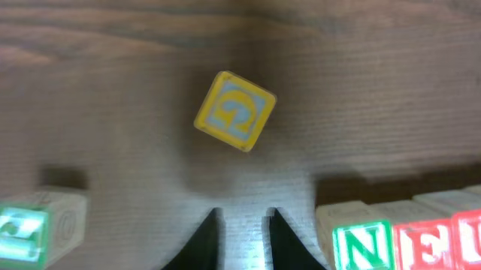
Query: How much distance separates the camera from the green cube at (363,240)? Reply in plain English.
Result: The distance between the lens and the green cube at (363,240) is 119 mm.
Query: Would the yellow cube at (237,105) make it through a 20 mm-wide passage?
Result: No.
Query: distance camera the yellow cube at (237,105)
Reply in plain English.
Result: The picture puts the yellow cube at (237,105) at a depth of 117 mm.
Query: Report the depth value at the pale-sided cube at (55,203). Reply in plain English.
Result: The pale-sided cube at (55,203) appears at a camera distance of 130 mm.
